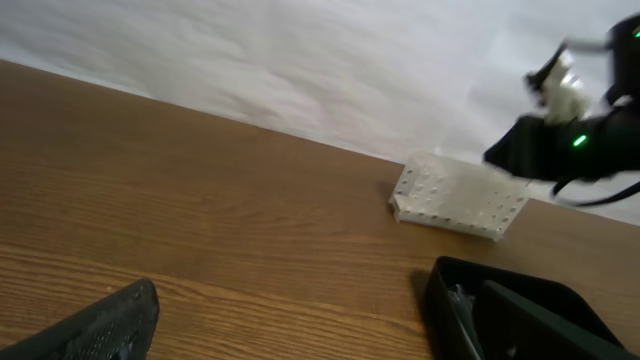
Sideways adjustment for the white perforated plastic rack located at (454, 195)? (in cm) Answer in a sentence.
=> Compared with the fingertips, the white perforated plastic rack located at (454, 195) sits off to the side by 18.3 cm to the right.
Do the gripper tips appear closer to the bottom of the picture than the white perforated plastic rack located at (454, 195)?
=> Yes.
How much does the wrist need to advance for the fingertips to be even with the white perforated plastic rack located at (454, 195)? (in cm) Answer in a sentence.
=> In the pointing direction, the distance still to close between the jaws and the white perforated plastic rack located at (454, 195) is 35.3 cm.
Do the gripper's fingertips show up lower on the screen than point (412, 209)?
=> Yes.
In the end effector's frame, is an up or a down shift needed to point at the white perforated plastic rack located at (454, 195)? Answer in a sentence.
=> In the tool frame, pointing straight at the white perforated plastic rack located at (454, 195) requires the gripper to move down.
